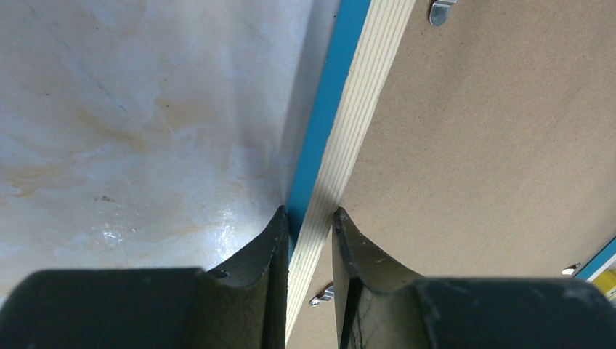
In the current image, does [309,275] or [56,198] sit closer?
[56,198]

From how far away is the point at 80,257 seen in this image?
0.13m

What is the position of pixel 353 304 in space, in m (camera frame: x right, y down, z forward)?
(0.010, 0.034, 0.082)

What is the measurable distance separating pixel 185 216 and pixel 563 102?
201 mm

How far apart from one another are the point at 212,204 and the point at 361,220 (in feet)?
0.25

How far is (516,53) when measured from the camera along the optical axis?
0.452 ft

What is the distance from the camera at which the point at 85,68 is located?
9.4 centimetres

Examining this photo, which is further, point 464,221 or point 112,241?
point 464,221

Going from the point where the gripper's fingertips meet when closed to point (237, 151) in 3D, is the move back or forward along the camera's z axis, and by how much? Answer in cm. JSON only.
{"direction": "back", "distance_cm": 2.3}

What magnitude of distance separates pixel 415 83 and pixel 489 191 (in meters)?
0.10

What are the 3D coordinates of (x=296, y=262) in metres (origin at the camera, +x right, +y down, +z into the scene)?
(-0.008, 0.042, 0.151)

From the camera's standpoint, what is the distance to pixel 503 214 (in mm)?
212

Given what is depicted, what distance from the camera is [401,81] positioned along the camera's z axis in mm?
126

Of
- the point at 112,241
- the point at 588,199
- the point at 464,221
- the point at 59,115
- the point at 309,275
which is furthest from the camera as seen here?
the point at 588,199

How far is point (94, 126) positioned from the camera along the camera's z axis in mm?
104

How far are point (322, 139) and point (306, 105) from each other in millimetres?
15

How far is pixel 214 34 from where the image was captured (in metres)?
0.10

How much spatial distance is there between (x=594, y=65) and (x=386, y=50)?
0.13 meters

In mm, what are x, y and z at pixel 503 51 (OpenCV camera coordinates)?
(83, -53, 135)

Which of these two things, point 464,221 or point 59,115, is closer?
point 59,115

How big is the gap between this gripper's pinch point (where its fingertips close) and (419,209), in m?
0.07

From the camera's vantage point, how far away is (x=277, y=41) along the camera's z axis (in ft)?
0.35

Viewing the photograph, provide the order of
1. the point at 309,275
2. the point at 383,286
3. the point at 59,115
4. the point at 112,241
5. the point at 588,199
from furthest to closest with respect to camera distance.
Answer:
the point at 588,199 → the point at 309,275 → the point at 112,241 → the point at 59,115 → the point at 383,286

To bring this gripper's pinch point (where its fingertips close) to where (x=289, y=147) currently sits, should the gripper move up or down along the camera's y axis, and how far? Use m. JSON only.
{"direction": "up", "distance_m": 0.031}

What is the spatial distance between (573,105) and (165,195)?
213mm

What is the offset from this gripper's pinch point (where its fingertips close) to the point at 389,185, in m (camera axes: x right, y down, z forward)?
(0.038, -0.014, 0.009)

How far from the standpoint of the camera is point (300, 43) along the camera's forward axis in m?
0.11
